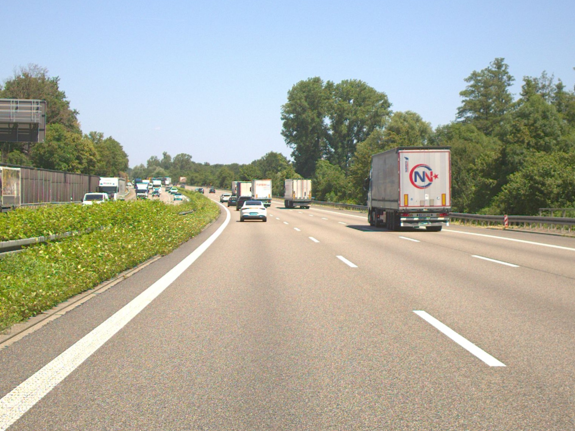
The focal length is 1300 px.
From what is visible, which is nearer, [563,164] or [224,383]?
[224,383]

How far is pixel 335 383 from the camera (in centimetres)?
1080

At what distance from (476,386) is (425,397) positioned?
665 millimetres

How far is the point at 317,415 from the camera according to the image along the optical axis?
920cm

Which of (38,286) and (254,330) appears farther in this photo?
(38,286)

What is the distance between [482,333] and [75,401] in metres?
6.37

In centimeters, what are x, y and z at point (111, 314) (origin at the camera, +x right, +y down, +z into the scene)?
(-233, 130, 1716)

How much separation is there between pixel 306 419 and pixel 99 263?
14.8 m

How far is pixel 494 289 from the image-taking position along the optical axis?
22.1 metres

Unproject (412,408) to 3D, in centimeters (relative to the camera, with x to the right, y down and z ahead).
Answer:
(92, 141, 955)

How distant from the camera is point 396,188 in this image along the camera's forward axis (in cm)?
6800

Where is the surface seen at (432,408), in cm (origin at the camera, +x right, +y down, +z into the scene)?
(107, 141, 956)

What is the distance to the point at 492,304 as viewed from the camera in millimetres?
19025

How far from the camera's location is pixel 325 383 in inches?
427

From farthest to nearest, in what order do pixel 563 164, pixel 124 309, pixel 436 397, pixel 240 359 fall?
pixel 563 164 → pixel 124 309 → pixel 240 359 → pixel 436 397

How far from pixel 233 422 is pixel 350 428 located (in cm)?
83

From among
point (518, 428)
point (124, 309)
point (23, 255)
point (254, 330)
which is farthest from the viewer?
point (23, 255)

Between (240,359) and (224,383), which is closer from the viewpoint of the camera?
(224,383)

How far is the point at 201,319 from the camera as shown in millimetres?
16511

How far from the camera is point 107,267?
23.2 metres

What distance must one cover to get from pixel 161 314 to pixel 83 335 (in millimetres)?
2831

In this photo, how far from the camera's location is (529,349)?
523 inches

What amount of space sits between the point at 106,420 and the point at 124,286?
44.4 feet
